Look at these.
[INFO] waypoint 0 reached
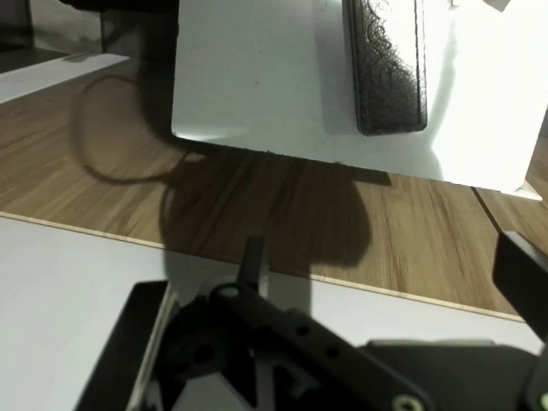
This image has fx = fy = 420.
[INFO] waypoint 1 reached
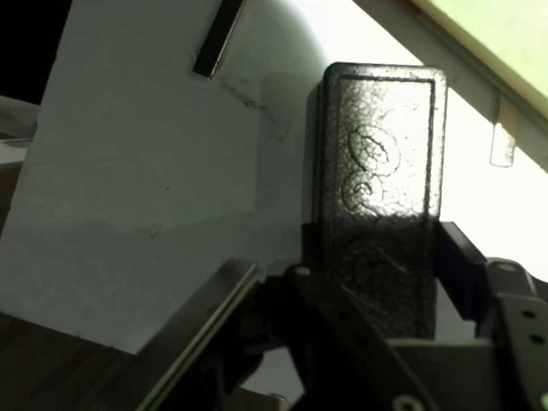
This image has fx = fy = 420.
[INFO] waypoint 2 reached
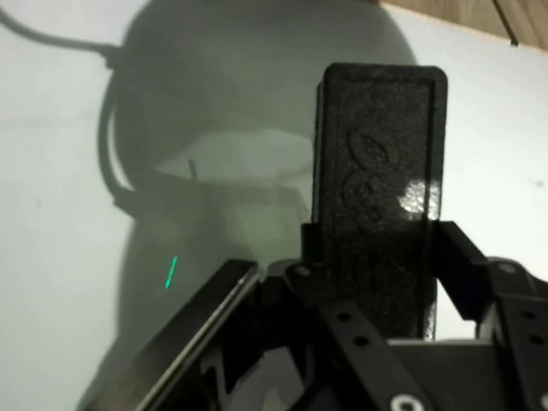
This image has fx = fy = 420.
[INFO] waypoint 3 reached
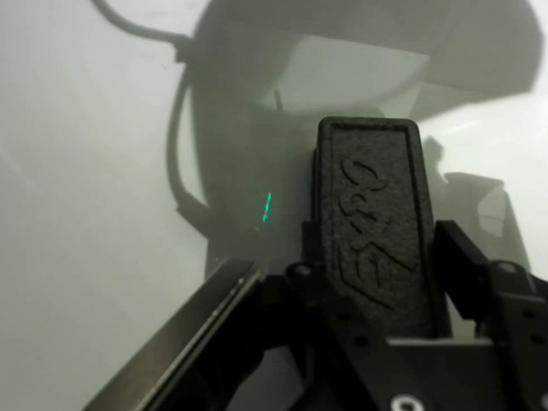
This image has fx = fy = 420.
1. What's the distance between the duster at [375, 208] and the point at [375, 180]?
1.4 centimeters
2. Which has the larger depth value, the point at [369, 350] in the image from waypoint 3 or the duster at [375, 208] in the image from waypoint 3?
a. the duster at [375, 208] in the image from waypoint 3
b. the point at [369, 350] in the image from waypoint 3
a.
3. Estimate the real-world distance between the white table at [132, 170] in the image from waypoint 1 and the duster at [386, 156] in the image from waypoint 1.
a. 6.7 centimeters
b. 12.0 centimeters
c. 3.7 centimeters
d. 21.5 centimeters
b.
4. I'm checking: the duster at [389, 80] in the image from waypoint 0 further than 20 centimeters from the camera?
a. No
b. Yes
b.
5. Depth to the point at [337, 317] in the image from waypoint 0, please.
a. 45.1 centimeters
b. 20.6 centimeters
a.
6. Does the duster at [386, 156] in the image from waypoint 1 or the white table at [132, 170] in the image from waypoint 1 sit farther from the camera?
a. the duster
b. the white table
b.
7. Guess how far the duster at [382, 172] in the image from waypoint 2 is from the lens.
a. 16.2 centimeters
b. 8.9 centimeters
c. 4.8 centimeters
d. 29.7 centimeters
a.
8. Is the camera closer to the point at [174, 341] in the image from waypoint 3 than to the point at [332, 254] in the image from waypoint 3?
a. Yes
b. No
a.
